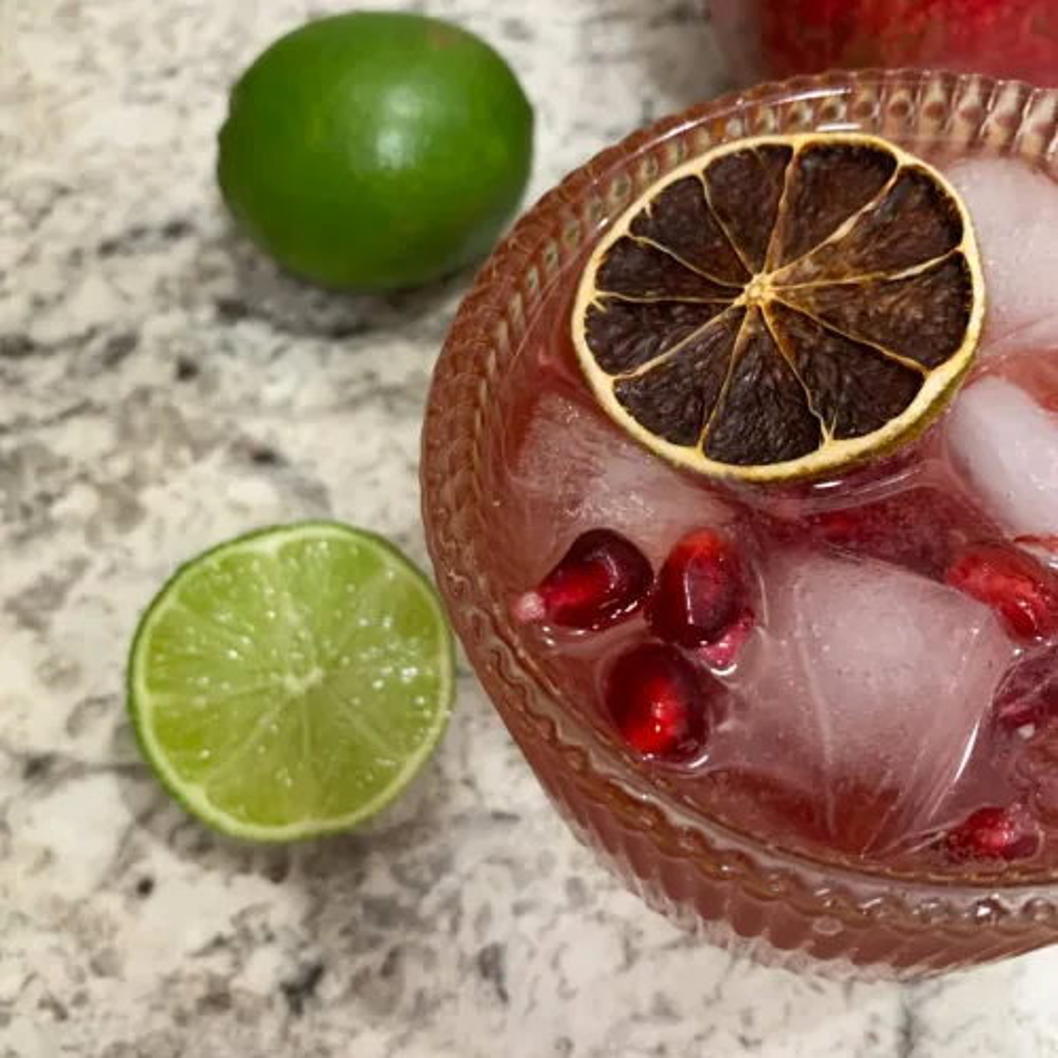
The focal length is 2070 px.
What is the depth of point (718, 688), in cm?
25.6
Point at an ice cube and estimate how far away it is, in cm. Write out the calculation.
Position in the image: (864, 695)
Edge pixels: (858, 851), (870, 563)
Span in pixels = sqrt((870 - 858)^2 + (851 - 563)^2) = 288 px
Actual span ≈ 3.5 cm
Distance = focal length * actual span / span in pixels = 2070 * 3.5 / 288 = 25.2 cm
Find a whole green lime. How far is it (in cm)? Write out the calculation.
Position in the image: (375, 149)
Edge pixels: (219, 168), (532, 132)
Span in pixels = sqrt((532 - 219)^2 + (168 - 132)^2) = 315 px
Actual span ≈ 5.1 cm
Distance = focal length * actual span / span in pixels = 2070 * 5.1 / 315 = 33.5 cm
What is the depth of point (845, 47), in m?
0.33
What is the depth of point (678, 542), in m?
0.26
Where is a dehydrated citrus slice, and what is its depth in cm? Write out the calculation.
Position in the image: (781, 307)
Edge pixels: (582, 362), (976, 248)
Span in pixels = sqrt((976 - 582)^2 + (362 - 248)^2) = 410 px
Actual span ≈ 5.3 cm
Distance = focal length * actual span / span in pixels = 2070 * 5.3 / 410 = 26.8 cm
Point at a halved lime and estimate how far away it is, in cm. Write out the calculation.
Position in the image: (290, 680)
Edge pixels: (155, 773), (430, 587)
Span in pixels = sqrt((430 - 155)^2 + (773 - 587)^2) = 332 px
Actual span ≈ 5.0 cm
Distance = focal length * actual span / span in pixels = 2070 * 5.0 / 332 = 31.2 cm
